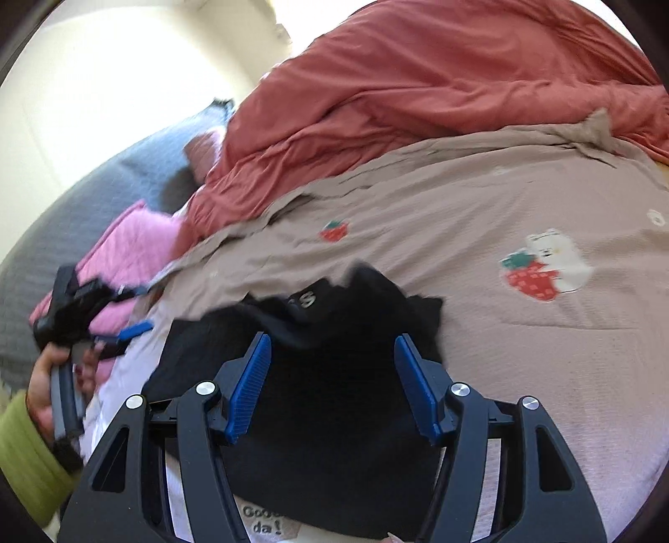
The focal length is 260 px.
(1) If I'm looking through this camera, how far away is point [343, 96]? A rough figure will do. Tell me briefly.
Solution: 18 inches from the camera.
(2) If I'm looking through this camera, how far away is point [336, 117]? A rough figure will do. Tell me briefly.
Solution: 19 inches from the camera.
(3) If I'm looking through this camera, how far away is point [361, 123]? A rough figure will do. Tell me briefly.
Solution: 19 inches from the camera.
